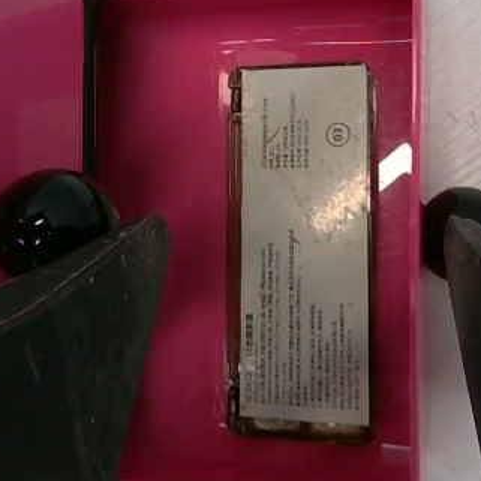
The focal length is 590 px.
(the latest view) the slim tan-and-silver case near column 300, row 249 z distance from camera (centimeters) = 20
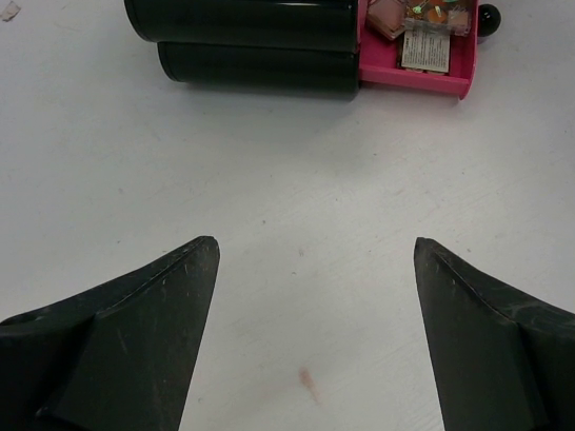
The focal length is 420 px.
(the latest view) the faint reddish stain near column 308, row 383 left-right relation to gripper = left
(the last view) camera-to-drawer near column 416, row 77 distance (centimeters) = 37
